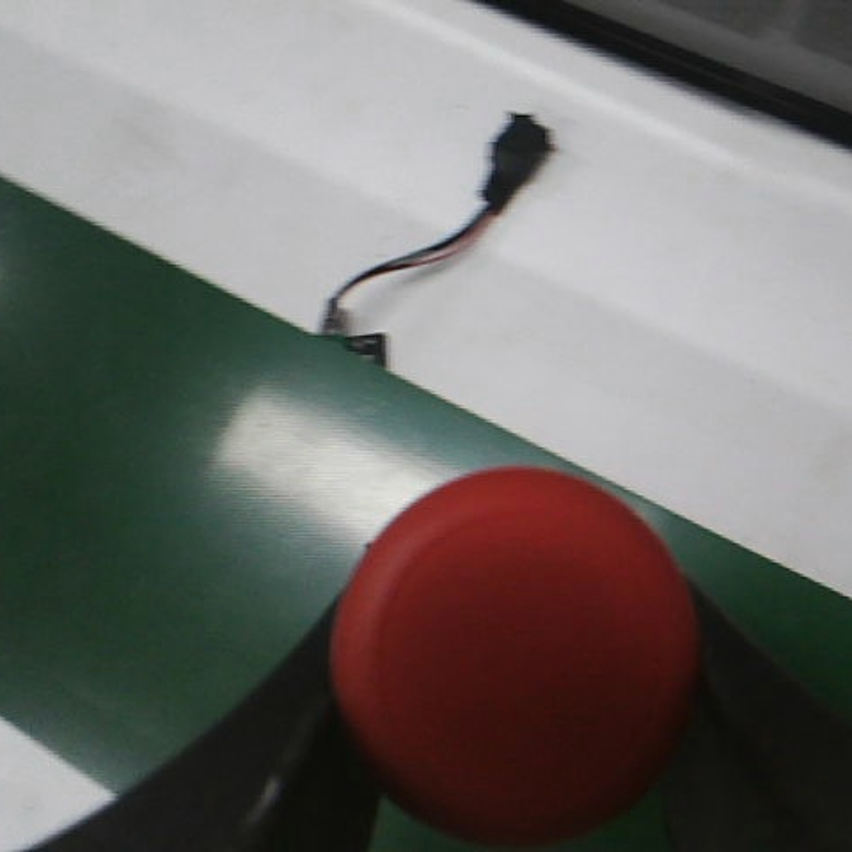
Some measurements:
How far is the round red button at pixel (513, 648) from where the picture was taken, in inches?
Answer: 3 in
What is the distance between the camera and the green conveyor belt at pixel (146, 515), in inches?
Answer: 11 in
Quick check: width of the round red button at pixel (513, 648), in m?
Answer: 0.04 m
